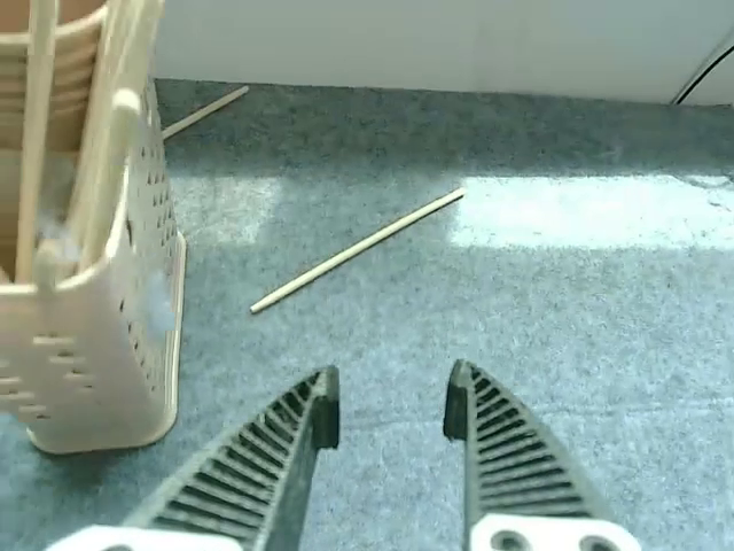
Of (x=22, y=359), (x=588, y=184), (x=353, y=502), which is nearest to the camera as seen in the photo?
(x=22, y=359)

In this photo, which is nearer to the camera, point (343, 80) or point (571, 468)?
point (571, 468)

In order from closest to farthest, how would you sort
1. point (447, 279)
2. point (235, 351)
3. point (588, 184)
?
point (235, 351) < point (447, 279) < point (588, 184)

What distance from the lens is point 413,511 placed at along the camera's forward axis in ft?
0.902

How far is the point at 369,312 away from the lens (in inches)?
13.30

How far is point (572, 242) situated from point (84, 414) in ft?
1.104

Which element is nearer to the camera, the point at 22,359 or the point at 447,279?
the point at 22,359

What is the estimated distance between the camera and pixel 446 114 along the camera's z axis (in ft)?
1.517

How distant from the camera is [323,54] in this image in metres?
0.436

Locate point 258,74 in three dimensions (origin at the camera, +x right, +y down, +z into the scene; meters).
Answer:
(-0.103, -0.173, 0.443)

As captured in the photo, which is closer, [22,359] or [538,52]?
[22,359]

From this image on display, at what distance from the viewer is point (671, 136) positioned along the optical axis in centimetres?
48.9

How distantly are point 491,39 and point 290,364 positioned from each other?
32.5 cm

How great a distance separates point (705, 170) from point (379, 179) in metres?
0.300

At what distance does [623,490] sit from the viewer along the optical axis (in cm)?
29.6

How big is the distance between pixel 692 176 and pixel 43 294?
0.493 metres

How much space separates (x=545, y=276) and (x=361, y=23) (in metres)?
0.248

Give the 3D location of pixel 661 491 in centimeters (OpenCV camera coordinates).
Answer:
(16.2, 12.4, 29.8)

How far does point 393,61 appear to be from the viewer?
0.450 meters

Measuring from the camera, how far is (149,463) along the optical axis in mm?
271

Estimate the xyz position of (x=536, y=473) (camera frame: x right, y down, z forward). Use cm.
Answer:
(2.7, 3.4, 9.0)

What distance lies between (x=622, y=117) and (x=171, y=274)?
429 millimetres

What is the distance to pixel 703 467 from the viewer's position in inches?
12.19
